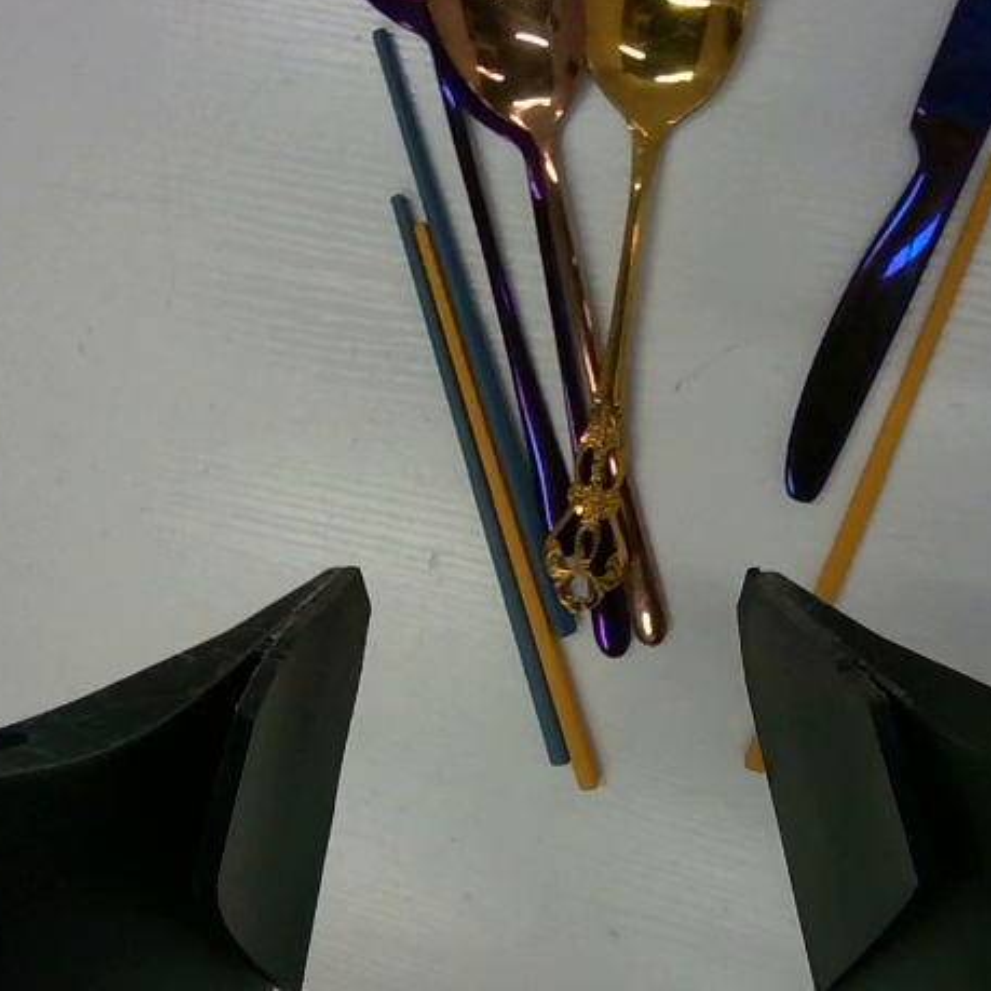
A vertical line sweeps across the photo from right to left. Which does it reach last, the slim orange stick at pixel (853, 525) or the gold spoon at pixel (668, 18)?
the gold spoon

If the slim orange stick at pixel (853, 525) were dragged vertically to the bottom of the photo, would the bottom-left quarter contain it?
no

